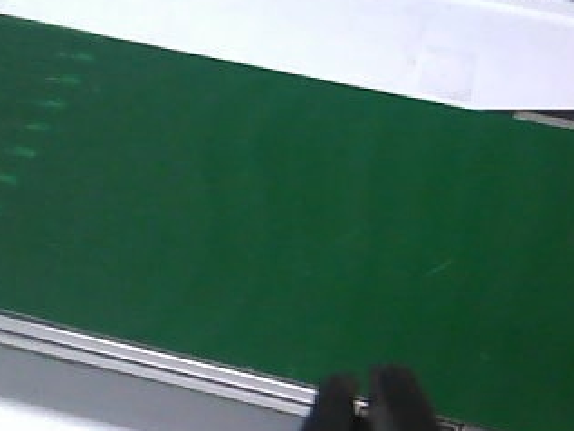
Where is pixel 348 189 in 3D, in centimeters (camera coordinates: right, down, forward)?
(2.5, -1.1, 35.7)

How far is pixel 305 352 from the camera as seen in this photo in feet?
1.027

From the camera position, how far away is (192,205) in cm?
35.4

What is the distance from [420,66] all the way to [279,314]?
23.2 centimetres

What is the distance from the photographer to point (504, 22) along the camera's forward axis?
0.526 m

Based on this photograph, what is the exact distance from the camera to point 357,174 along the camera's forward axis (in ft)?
1.187

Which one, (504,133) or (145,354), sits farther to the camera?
(504,133)

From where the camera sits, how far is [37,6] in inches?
21.18

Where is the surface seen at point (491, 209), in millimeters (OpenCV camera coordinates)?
(81, -2, 349)

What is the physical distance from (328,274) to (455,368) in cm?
5.9

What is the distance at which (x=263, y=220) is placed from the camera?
34.9 cm

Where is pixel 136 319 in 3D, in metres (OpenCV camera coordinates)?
(-0.053, 0.037, 0.322)

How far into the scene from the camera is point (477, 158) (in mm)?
365

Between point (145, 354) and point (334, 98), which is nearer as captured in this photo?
point (145, 354)

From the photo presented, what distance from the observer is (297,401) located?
0.308 metres

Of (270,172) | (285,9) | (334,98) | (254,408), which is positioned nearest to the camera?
(254,408)

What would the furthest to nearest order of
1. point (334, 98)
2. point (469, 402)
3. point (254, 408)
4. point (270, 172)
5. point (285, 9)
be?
1. point (285, 9)
2. point (334, 98)
3. point (270, 172)
4. point (254, 408)
5. point (469, 402)

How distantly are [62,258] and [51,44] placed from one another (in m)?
0.120

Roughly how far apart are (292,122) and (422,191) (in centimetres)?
6.5

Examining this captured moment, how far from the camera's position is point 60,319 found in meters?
0.323

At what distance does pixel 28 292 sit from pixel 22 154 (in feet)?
0.224

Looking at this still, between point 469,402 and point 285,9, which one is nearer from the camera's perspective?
point 469,402

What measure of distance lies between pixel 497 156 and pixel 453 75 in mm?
144
